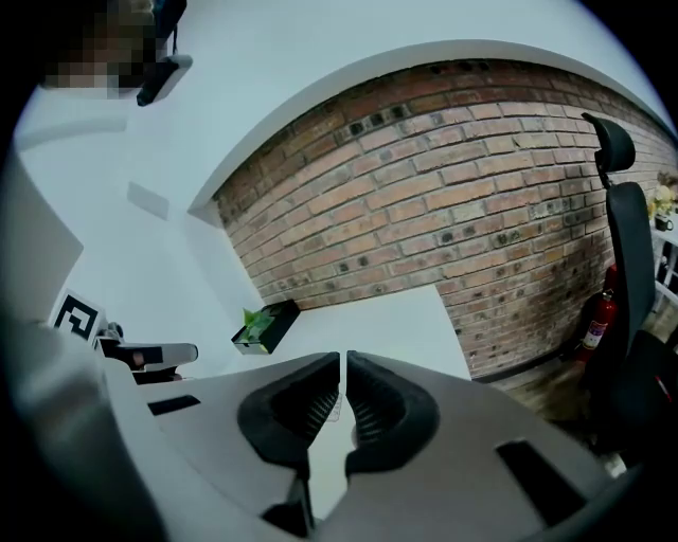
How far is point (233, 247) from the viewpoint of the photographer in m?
0.782

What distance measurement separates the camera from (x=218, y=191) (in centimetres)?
67.9

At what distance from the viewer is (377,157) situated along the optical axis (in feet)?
1.494

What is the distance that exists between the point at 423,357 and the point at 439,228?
15.86 inches

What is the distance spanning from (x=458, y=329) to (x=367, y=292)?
443 millimetres

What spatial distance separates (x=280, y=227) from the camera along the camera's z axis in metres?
0.651

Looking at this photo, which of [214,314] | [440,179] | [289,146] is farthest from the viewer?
[214,314]

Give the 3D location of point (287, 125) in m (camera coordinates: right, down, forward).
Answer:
(-0.200, -0.554, 0.481)

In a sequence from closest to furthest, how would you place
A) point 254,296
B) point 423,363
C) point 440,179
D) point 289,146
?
point 423,363, point 440,179, point 289,146, point 254,296

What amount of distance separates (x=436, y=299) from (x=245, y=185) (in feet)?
2.962

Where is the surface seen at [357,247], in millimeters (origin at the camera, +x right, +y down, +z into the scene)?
(68, -77, 585)

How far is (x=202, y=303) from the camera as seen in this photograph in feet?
1.922

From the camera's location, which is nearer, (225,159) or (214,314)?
(225,159)

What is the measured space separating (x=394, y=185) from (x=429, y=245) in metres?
0.233

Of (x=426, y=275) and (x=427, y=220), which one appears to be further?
(x=426, y=275)

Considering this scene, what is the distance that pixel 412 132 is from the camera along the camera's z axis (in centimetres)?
39.4

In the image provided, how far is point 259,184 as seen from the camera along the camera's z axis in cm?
60.6

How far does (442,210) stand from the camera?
0.458 metres

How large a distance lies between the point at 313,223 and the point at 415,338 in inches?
20.41

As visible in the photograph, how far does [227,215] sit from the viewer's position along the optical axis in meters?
0.718

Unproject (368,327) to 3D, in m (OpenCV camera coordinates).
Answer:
(0.093, 0.192, 0.491)

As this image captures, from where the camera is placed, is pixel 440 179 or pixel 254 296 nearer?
pixel 440 179

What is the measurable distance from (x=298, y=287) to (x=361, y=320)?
0.352 metres
